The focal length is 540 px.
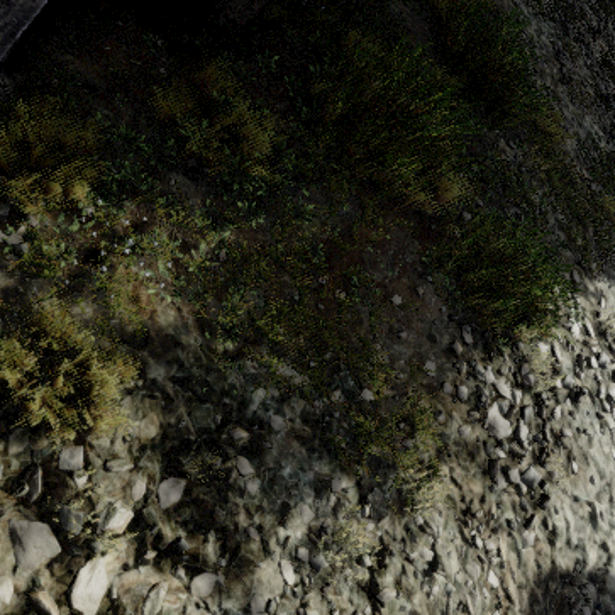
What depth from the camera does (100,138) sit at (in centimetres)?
409

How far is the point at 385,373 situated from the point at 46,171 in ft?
10.4

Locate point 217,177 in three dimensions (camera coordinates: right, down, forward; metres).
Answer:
(-0.81, -1.16, 4.65)

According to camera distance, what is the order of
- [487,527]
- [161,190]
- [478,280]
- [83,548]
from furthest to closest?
[478,280] > [487,527] > [161,190] > [83,548]

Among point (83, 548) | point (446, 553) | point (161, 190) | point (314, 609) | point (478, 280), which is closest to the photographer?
point (83, 548)

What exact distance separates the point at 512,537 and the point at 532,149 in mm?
5031

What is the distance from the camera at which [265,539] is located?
3.73 m

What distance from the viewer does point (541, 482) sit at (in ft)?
17.9

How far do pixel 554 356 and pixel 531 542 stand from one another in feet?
6.75

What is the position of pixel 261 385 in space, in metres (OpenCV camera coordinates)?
(-0.37, 0.57, 4.07)

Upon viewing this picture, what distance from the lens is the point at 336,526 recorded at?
161 inches

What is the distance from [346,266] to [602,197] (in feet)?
19.4

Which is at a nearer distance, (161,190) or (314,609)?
(314,609)

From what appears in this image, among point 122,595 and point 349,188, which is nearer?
point 122,595

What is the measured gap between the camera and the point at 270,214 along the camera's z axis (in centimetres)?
476

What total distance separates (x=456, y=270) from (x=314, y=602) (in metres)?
3.38

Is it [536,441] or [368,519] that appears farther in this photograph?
[536,441]

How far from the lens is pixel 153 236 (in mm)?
4057

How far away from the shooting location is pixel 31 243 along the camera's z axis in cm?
342

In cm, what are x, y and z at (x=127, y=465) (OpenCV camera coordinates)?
(-113, 97, 329)

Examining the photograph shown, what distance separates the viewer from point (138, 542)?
125 inches

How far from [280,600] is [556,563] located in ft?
9.80

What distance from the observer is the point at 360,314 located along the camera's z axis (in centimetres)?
488
